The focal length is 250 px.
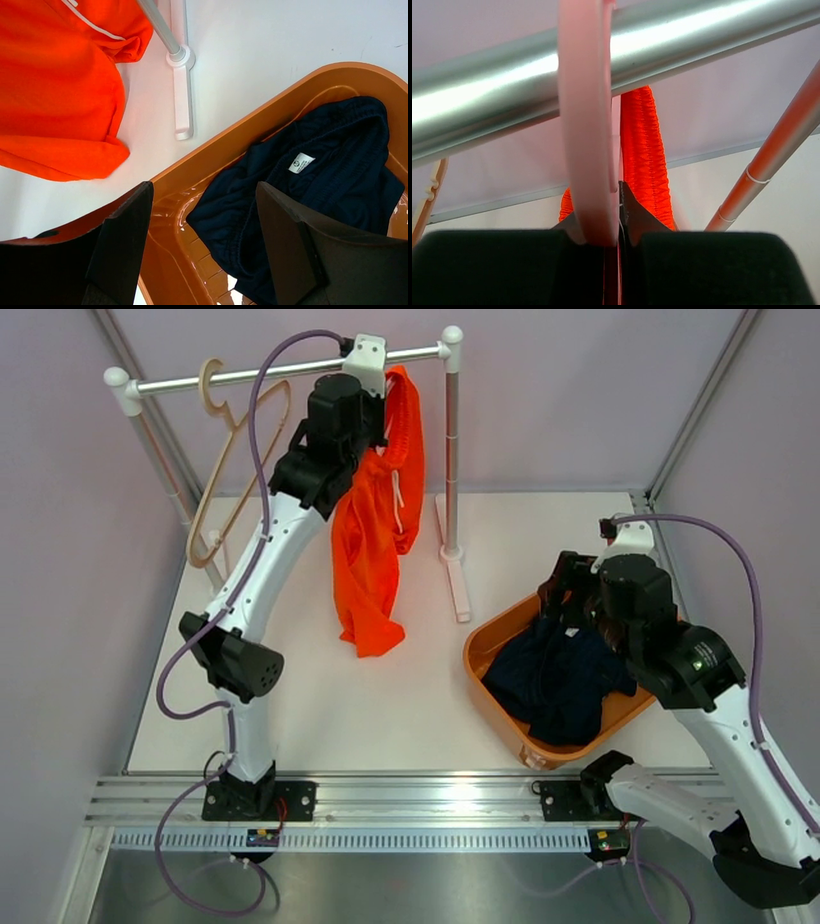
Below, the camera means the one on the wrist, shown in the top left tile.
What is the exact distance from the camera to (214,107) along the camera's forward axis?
50.3 cm

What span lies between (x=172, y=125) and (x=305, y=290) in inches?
18.02

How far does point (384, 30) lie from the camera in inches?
18.29

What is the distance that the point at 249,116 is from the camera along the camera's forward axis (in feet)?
1.007

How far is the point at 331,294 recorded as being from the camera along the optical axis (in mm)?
67

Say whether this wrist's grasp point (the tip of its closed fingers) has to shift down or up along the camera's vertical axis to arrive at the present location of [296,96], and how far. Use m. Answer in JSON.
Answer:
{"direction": "up", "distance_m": 0.096}

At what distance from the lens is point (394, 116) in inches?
12.13

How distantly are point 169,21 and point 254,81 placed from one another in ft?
0.832

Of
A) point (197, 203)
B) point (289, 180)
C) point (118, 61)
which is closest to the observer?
point (289, 180)

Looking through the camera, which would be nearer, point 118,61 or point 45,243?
point 45,243

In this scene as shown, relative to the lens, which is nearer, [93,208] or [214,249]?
[214,249]

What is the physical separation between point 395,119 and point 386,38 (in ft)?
0.818

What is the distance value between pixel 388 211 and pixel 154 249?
0.345 metres

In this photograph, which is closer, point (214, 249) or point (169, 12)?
point (214, 249)

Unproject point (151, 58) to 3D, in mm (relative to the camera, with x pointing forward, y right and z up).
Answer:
(564, -124, 221)

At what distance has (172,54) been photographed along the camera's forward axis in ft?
1.651

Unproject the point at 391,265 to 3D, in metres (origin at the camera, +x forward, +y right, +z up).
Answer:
(0.047, 0.035, -0.021)

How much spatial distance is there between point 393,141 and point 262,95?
9.10 inches

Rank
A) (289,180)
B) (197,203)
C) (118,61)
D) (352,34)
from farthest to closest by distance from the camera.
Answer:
(118,61) → (352,34) → (197,203) → (289,180)

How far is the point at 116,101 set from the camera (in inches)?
20.30

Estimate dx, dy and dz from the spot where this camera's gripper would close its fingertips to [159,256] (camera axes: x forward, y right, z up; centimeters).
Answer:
(19.6, -6.4, -12.2)

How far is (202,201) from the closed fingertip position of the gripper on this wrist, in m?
0.262

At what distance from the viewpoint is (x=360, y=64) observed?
29.1 centimetres

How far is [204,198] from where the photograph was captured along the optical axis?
404 millimetres

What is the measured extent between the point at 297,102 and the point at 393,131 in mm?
130

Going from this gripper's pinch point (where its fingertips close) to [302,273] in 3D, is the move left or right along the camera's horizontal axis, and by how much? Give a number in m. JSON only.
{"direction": "right", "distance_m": 0.033}

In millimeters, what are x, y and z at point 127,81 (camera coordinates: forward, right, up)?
(564, -179, 167)
